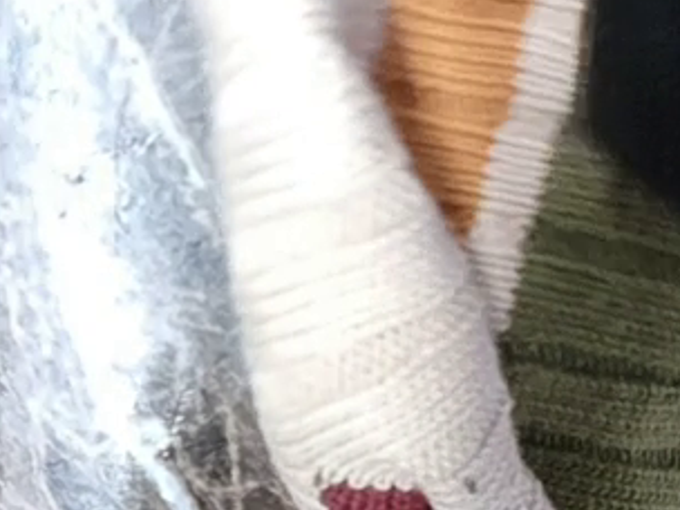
How much distance separates the camera from the surface at (x=605, y=285)?
0.078 m.
Range to the surface at (x=531, y=365)?
The surface at (x=531, y=365) sits about 0.080 m away.
I'd like the distance from the camera to the surface at (x=363, y=486).
Roughly 0.071 m from the viewpoint.
Checking: how far is the surface at (x=193, y=271) from my camera right now?
Depth: 0.089 m.
